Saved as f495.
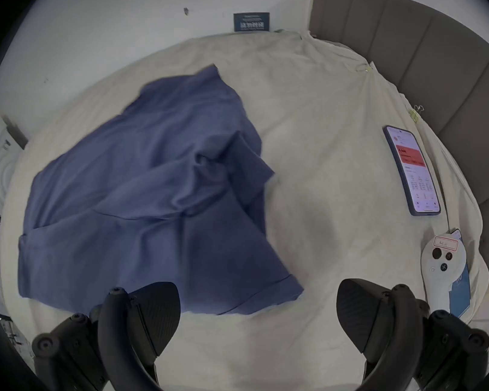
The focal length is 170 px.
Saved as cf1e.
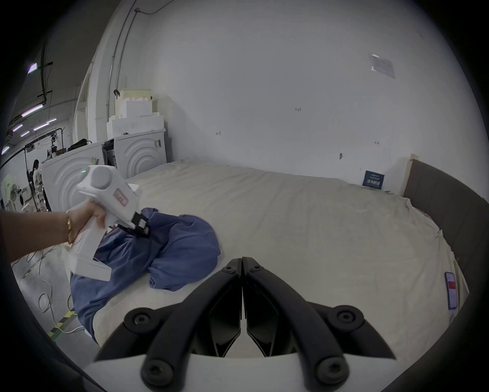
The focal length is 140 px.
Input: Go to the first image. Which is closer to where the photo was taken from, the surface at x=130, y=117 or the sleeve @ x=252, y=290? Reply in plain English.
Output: The sleeve @ x=252, y=290, by the look of it.
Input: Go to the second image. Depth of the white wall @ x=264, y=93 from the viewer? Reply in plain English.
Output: Estimated at 88.4 centimetres.
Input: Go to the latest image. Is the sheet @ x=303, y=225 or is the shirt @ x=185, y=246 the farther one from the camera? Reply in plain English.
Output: The sheet.
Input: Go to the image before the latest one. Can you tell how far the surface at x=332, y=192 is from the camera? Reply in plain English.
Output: The camera is 17.8 centimetres from the surface at x=332, y=192.
